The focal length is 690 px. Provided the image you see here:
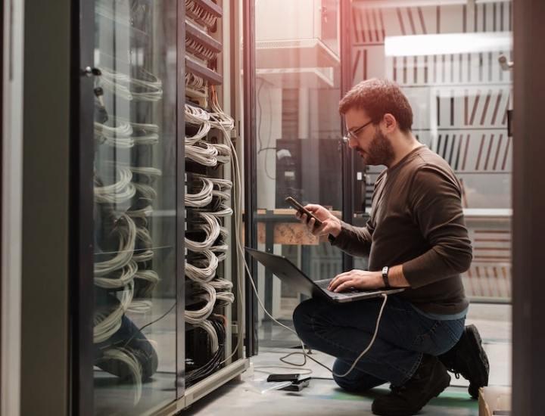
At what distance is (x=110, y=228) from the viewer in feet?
6.41

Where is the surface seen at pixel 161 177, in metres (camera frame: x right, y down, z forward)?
(-0.37, -0.10, 2.33)

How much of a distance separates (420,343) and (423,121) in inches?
166

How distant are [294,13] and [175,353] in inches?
95.8

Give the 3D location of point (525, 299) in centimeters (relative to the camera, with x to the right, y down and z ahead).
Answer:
(44, 16, 120)

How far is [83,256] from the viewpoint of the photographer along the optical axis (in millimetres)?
1703

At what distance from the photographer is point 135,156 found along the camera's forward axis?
7.07ft

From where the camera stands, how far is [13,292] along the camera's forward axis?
5.22ft

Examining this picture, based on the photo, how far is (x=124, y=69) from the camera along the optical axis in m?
2.05

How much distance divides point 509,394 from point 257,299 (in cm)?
152

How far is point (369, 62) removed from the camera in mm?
6449

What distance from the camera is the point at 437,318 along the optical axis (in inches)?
97.9

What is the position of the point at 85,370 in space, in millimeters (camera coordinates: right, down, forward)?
(-463, 405, 1722)

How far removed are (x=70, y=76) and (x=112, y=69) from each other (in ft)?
0.93

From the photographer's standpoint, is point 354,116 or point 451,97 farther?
point 451,97

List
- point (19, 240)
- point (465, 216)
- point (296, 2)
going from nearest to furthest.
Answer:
point (19, 240)
point (296, 2)
point (465, 216)

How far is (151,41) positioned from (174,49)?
5.6 inches

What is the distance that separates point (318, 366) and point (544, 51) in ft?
8.32

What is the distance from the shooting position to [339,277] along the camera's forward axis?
8.23 feet

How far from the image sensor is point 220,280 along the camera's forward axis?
2.94m

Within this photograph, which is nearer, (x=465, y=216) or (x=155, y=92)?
(x=155, y=92)

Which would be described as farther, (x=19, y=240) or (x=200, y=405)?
(x=200, y=405)

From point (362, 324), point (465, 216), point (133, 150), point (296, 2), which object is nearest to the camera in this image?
point (133, 150)
